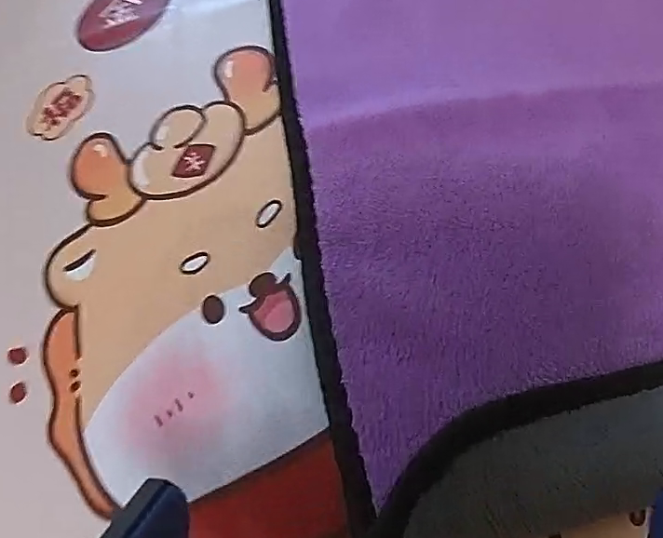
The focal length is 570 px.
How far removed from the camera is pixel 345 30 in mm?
244

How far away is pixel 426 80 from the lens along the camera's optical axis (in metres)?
0.227

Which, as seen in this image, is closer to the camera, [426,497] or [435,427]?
[426,497]

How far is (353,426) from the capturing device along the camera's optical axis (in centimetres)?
17.1

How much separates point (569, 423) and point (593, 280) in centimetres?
5.8

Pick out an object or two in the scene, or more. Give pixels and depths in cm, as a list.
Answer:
- purple towel (545, 142): 20.9 cm

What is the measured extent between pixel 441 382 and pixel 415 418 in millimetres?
14

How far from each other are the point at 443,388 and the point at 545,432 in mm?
36

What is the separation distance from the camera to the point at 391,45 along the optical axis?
237mm

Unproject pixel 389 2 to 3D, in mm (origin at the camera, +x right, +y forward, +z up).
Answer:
(24, 251, 127)

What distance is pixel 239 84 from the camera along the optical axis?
0.241 metres

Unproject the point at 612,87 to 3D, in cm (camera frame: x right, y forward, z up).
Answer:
(11.9, 22.0, 8.2)

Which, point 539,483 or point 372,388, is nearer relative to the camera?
point 539,483

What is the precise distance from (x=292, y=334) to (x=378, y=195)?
0.058 meters

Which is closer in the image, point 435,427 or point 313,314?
point 435,427

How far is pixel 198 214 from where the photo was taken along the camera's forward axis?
0.214 metres

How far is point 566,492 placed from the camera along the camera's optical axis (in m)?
0.142

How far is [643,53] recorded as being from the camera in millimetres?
229
